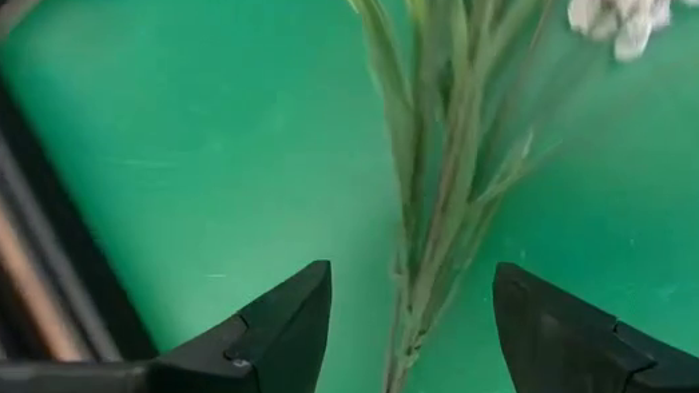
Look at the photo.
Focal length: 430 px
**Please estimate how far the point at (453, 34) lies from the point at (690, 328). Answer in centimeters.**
11.5

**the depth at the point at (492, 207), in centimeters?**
13.8

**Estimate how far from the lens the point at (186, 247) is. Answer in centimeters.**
17.4

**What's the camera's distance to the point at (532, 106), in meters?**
0.134

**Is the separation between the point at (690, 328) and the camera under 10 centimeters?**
No

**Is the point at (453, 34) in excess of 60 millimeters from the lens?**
Yes

